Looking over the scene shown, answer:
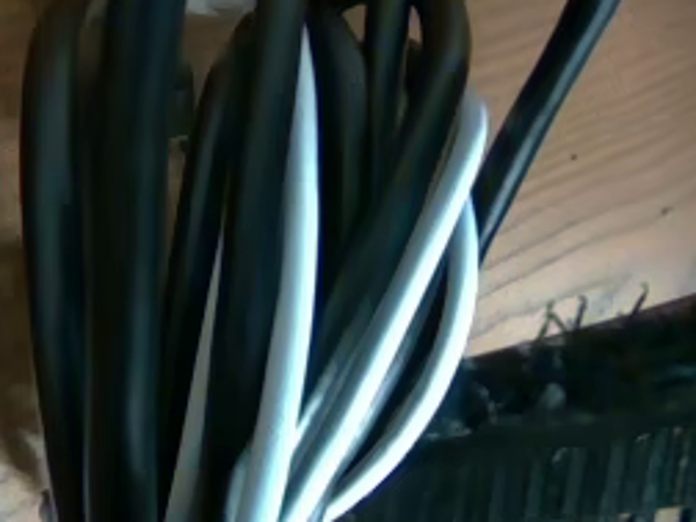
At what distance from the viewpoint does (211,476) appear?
0.082 meters

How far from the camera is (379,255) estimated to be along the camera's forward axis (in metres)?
0.093

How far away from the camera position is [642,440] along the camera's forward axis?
0.094m

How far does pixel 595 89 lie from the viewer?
0.295 metres

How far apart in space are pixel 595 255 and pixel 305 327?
0.245 metres

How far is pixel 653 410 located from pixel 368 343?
1.12 inches

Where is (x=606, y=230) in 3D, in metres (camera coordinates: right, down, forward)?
(0.083, -0.009, 0.319)

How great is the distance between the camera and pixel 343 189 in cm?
9.5

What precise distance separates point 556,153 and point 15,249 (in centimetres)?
17.9

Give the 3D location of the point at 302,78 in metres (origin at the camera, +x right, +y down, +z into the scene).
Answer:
(-0.005, -0.018, 0.091)

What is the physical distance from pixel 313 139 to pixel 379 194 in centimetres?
1.0

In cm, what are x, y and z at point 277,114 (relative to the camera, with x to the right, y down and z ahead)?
(-0.7, -1.4, 8.7)

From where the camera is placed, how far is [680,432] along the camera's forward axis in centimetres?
9.3

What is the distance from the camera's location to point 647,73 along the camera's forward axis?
0.318 meters

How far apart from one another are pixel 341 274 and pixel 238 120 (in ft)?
0.060

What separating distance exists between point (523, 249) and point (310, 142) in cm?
20.2

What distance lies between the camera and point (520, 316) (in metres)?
0.289

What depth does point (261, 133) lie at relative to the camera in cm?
8.6
